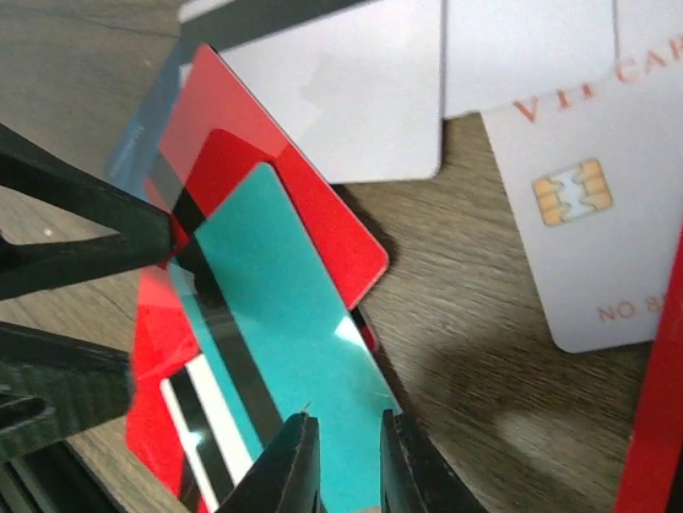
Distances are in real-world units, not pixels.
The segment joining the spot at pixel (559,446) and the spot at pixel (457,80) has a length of 2.8 in.
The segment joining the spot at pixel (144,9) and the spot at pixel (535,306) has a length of 6.0 in.
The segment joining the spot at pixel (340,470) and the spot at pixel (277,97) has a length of 3.7 in.
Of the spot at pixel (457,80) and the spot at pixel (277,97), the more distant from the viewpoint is the spot at pixel (277,97).
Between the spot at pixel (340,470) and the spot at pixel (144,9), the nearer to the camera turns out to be the spot at pixel (340,470).
